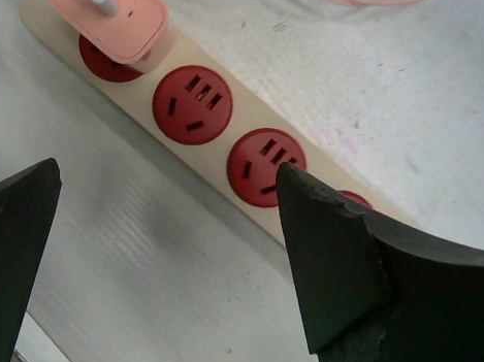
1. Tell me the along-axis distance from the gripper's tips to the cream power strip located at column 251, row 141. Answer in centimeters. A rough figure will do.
3 centimeters.
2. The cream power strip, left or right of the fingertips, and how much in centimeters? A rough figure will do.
4 centimeters to the right.
